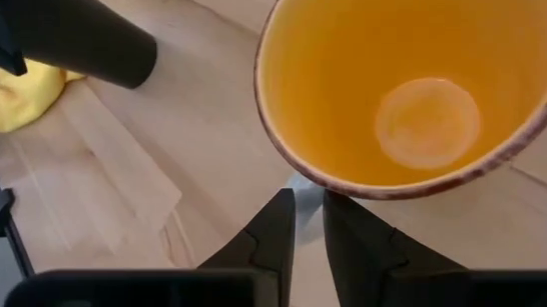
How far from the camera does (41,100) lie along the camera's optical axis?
1.306ft

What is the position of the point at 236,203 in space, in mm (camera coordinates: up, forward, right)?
(-36, 235, -26)

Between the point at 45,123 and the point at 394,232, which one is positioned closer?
the point at 394,232

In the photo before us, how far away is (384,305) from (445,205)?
0.412ft

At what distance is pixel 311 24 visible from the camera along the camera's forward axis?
0.12 m

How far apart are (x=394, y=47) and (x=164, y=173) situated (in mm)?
213

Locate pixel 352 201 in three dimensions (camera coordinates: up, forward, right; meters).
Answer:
(-0.014, 0.094, 0.023)

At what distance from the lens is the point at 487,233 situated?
0.506 ft

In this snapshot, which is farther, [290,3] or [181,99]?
[181,99]

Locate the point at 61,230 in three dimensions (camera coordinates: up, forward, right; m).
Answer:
(-0.081, 0.346, -0.222)

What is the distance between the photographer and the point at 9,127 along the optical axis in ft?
1.43

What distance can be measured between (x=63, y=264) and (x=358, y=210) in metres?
0.35

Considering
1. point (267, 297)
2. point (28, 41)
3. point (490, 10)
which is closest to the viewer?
point (267, 297)

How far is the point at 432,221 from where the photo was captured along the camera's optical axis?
0.17 m

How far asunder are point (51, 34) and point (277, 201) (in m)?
0.24

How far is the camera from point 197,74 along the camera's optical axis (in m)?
0.28

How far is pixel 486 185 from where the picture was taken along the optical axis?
158 millimetres

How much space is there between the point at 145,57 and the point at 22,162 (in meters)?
0.26

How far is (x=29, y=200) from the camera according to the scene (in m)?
0.40

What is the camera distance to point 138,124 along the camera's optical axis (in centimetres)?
31.0

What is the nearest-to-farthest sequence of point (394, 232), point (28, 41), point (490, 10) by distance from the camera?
point (394, 232), point (490, 10), point (28, 41)

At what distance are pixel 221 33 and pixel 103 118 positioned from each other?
0.539 feet

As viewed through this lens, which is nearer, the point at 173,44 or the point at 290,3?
the point at 290,3
